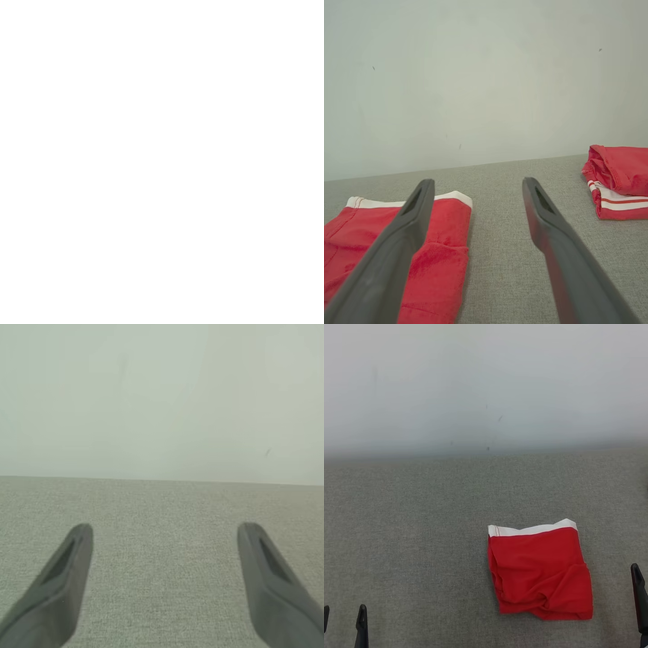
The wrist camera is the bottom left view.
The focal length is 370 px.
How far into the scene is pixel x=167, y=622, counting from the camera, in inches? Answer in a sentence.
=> The camera sees pixel x=167, y=622 at a depth of 9.8in.
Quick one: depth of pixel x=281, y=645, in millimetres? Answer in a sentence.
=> The depth of pixel x=281, y=645 is 75mm.
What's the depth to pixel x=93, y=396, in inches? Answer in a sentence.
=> The estimated depth of pixel x=93, y=396 from the camera is 24.6in.
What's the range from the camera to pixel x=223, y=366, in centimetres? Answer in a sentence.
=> Pixel x=223, y=366 sits 62.5cm from the camera.
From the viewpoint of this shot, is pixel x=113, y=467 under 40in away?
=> Yes
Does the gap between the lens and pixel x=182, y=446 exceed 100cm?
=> No
